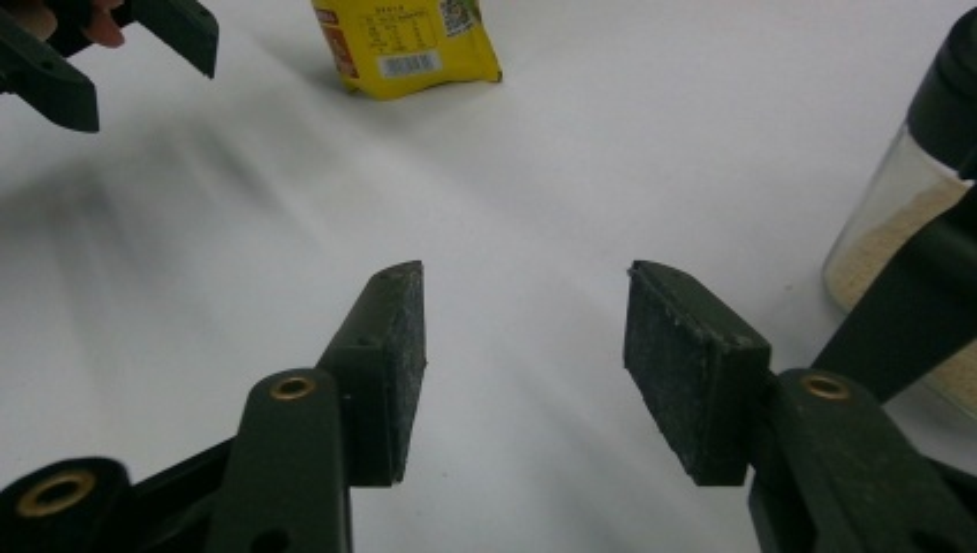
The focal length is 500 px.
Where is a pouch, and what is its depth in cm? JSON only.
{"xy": [404, 40], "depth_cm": 24.7}
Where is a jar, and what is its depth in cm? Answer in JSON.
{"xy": [904, 220], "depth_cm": 11.6}
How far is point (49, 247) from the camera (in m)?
0.274
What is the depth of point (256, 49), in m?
0.351
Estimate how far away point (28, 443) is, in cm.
20.1
